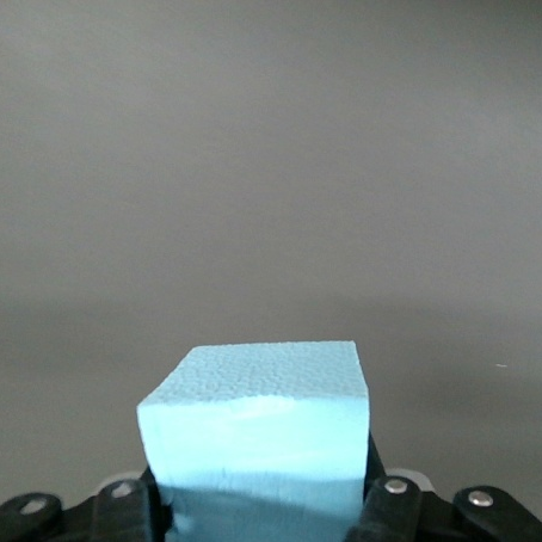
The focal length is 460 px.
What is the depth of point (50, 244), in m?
0.428
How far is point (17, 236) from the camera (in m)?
0.425
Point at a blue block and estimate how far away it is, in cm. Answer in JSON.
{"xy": [254, 430], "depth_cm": 11.7}
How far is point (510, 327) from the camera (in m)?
0.471
